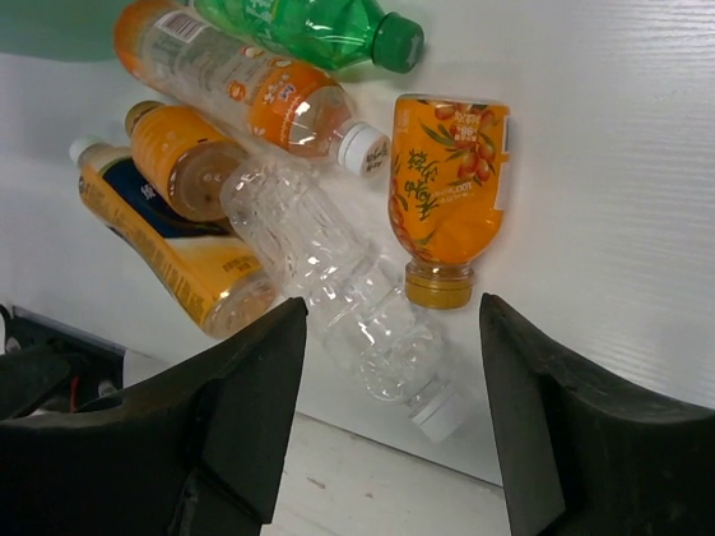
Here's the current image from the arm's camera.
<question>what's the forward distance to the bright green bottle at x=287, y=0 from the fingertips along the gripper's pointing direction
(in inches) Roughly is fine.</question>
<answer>8 in</answer>
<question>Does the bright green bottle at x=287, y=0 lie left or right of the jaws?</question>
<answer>Left</answer>
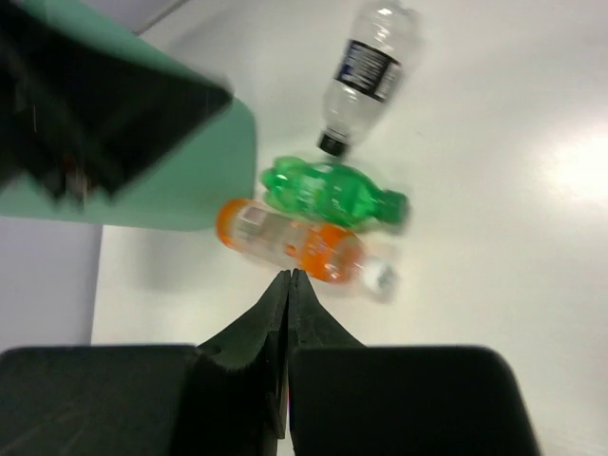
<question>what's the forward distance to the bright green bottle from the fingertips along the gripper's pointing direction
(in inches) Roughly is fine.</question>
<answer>7 in</answer>
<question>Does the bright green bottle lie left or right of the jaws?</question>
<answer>Right</answer>
